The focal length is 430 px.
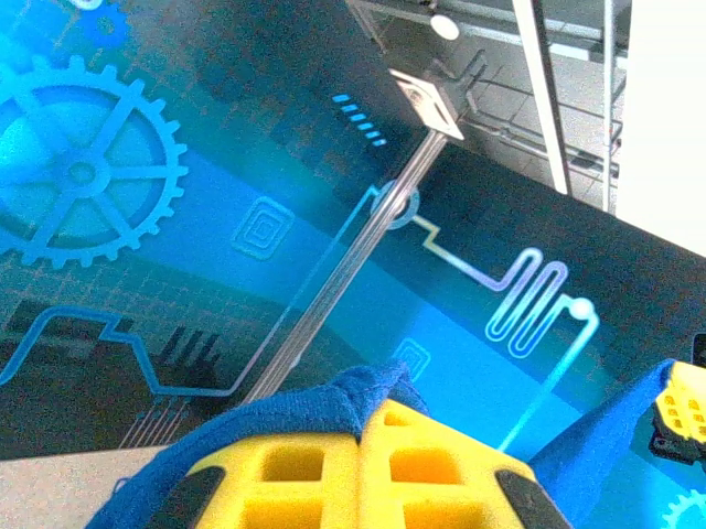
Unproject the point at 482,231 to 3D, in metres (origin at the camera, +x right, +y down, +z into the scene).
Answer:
(0.275, -0.068, 0.911)

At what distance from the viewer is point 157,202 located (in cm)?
65.2

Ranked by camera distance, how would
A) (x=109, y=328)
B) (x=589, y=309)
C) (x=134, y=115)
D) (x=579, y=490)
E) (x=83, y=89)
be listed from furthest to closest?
1. (x=589, y=309)
2. (x=109, y=328)
3. (x=134, y=115)
4. (x=83, y=89)
5. (x=579, y=490)

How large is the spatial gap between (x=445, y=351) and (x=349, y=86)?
55.1 cm

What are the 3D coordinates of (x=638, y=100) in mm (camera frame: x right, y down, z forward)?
(1539, -881, 2292)

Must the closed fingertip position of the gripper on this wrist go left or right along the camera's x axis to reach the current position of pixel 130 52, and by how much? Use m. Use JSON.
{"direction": "left", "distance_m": 0.277}

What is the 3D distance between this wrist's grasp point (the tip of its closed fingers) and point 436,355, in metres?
0.831

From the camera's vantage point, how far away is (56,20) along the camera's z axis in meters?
0.465

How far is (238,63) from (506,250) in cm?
60.4

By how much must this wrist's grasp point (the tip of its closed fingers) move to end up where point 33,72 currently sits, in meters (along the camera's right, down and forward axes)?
(-0.357, -0.248, 0.381)

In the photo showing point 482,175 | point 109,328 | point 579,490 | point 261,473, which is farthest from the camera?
point 482,175

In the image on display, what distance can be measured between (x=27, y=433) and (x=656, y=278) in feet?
3.582

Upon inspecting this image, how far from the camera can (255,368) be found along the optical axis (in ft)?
3.386

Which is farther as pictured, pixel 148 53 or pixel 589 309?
pixel 589 309

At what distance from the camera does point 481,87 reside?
4049 mm

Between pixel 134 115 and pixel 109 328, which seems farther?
pixel 109 328

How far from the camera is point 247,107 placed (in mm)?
672

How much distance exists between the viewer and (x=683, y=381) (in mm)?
340

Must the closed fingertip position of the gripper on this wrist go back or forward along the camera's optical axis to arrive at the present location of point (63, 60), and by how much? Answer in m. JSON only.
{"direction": "forward", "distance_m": 0.393}

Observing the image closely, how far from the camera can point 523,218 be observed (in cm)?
87.5

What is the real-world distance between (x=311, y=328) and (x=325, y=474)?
1001mm

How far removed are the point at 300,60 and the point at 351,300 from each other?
1.777 feet

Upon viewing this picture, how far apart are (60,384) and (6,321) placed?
15.7cm

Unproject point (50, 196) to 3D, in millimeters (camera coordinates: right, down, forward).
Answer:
(-391, -87, 548)

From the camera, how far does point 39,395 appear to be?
26.62 inches

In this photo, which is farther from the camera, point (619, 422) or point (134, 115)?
point (134, 115)

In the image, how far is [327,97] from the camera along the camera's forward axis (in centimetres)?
76.7
